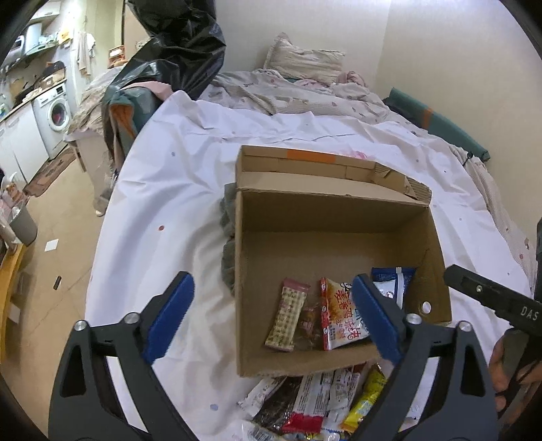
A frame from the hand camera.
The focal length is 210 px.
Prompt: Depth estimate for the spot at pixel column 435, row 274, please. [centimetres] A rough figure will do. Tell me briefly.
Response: About 23 cm from the camera.

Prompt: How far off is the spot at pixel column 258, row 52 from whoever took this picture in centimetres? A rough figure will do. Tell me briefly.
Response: The camera is 114 cm from the spot at pixel column 258, row 52.

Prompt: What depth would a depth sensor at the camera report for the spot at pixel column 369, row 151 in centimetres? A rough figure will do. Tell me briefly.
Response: It's about 62 cm away.

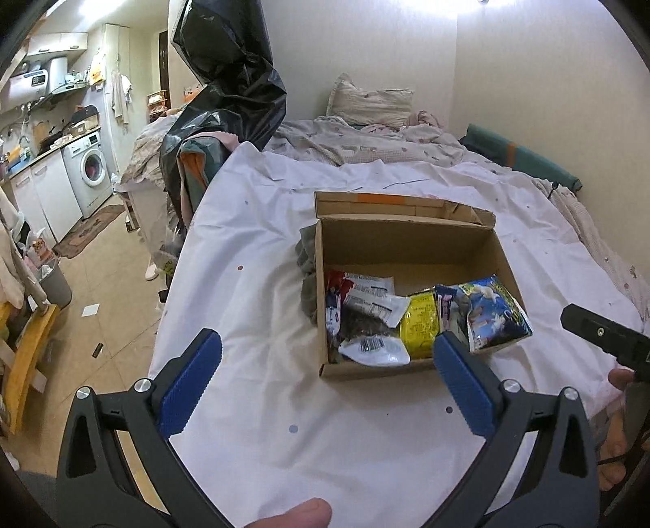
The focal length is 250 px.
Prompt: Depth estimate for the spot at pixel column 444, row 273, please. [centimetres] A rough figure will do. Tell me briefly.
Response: About 40 cm from the camera.

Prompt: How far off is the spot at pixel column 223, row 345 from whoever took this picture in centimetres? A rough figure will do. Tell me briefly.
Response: The camera is 32 cm from the spot at pixel column 223, row 345.

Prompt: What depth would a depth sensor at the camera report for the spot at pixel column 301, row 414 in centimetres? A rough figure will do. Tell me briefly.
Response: It's about 25 cm away.

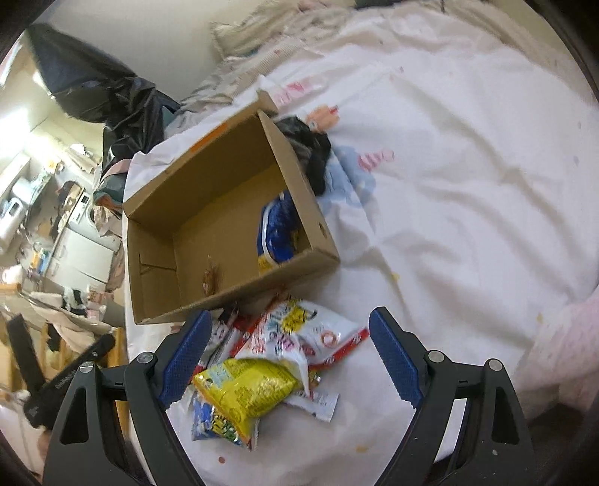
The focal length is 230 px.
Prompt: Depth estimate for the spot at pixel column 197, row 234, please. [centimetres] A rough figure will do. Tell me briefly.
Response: About 37 cm from the camera.

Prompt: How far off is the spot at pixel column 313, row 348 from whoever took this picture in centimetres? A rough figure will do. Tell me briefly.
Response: The camera is 18 cm from the spot at pixel column 313, row 348.

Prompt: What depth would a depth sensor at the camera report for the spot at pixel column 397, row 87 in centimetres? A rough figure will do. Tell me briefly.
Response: It's about 28 cm away.

